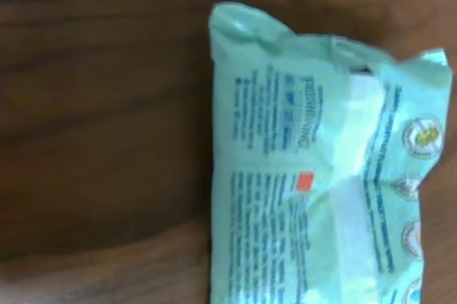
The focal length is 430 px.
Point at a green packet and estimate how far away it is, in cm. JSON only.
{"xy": [328, 112], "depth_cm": 12.1}
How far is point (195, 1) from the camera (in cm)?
13.3
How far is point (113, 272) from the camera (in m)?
0.129
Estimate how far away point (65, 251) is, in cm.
12.2
